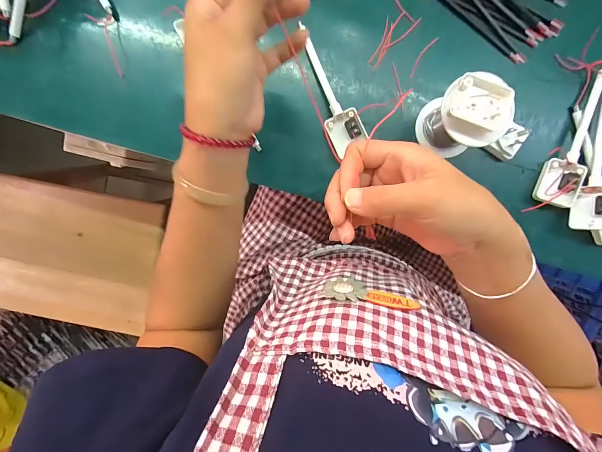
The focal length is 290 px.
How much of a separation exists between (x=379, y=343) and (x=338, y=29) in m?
0.324

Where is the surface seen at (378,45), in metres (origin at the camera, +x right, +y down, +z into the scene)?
(0.086, -0.200, 0.325)

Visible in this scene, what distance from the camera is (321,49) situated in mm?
330

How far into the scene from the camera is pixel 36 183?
550 millimetres

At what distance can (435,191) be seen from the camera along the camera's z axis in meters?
0.188

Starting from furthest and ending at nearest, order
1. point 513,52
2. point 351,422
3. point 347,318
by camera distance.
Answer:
1. point 513,52
2. point 347,318
3. point 351,422

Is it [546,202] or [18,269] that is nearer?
[546,202]

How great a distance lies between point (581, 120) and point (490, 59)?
118mm

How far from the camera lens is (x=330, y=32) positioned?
12.85 inches

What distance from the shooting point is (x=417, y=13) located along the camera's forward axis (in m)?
0.323

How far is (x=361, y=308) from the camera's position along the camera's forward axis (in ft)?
0.677

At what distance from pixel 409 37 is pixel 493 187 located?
7.68 inches

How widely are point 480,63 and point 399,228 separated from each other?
9.30 inches

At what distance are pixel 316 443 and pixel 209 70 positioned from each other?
0.222 metres

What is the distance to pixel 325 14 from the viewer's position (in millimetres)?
324

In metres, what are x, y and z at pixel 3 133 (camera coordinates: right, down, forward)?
(-1.015, -0.314, 1.001)

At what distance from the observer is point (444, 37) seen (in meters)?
0.326

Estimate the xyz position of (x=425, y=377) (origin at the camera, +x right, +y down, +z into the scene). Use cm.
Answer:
(7.1, 8.6, 16.6)

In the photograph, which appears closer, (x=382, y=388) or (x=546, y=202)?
(x=382, y=388)

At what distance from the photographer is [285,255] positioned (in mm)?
435

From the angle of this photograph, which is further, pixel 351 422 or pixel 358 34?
pixel 358 34

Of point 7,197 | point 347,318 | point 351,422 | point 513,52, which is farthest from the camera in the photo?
point 7,197

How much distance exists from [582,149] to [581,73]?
0.085 meters
